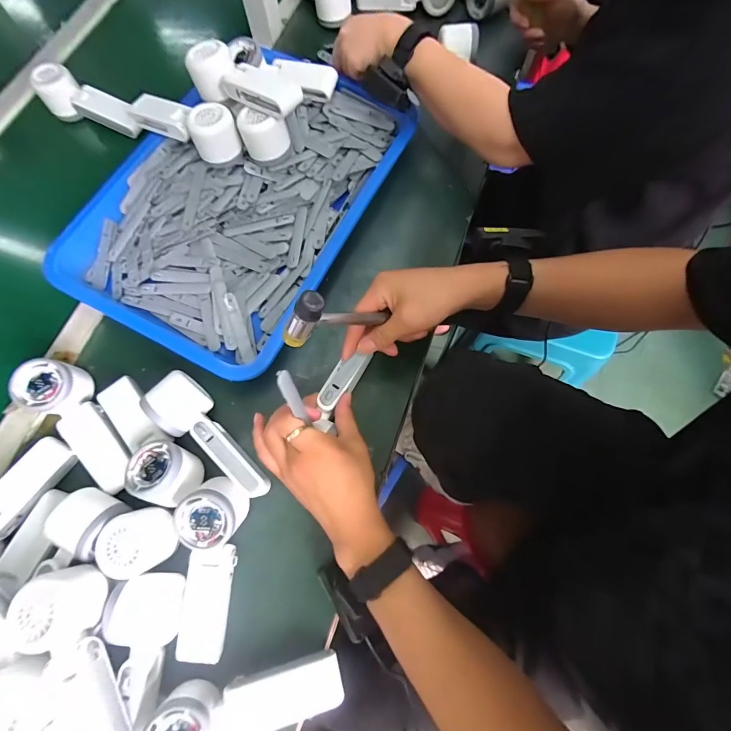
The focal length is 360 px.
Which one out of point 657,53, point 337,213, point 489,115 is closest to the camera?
point 657,53

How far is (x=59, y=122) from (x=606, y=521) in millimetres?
950

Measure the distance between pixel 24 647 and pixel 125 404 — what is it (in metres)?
0.22

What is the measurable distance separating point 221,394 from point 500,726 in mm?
392

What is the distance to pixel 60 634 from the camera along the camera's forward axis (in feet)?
0.96

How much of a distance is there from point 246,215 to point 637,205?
19.77 inches

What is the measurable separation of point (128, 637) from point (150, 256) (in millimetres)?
429

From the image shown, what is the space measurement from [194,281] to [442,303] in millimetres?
321

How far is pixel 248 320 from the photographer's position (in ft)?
1.49

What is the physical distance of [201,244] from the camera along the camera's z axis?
486 millimetres

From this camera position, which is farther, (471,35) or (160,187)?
(471,35)

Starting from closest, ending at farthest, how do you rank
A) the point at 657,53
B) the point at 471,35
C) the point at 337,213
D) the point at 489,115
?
the point at 657,53
the point at 489,115
the point at 337,213
the point at 471,35

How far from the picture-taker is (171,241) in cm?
47.9

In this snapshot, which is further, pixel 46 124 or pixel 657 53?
pixel 46 124

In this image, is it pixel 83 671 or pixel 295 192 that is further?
pixel 295 192

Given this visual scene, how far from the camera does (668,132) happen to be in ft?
1.26

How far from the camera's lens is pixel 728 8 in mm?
288

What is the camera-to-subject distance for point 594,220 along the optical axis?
0.49 meters

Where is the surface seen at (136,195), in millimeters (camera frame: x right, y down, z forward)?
(-316, -233, 500)

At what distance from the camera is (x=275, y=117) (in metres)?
0.46

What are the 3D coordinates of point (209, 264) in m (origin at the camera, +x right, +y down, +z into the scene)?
(-0.206, -0.131, 0.476)

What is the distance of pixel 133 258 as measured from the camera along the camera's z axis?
0.48 meters

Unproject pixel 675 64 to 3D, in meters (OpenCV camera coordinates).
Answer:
(0.270, -0.263, 0.331)
